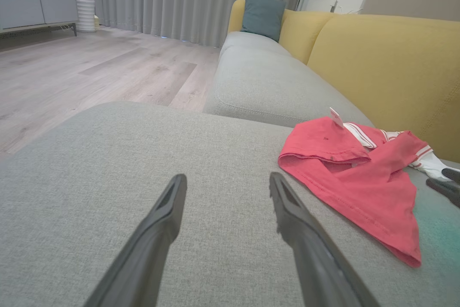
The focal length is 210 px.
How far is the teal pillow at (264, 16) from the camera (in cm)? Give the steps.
Physical size ≈ 43.5 cm
Edge pixels: (244, 13), (281, 20)
Size in pixels = √((281 − 244)² + (20 − 13)²) = 38 px
Distance = focal length × physical size ÷ size in pixels = 210 × 43.5 ÷ 38 = 240.4 cm
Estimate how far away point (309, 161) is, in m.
0.295
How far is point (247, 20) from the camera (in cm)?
237.4
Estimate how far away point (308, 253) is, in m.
0.065
